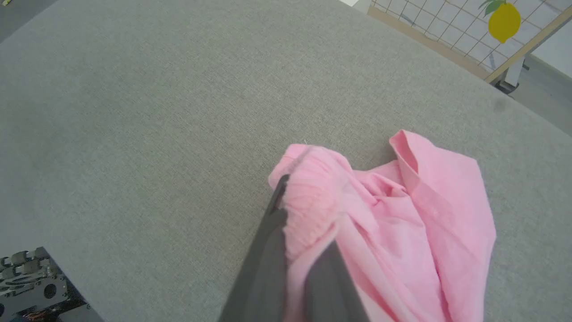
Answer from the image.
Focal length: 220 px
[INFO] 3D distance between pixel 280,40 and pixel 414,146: 19 cm
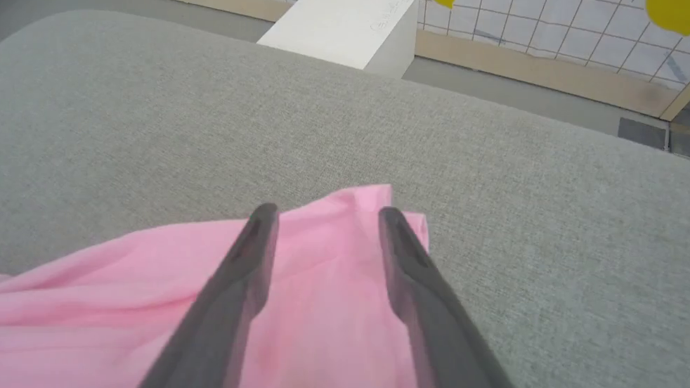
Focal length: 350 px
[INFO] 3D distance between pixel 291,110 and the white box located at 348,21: 46 cm
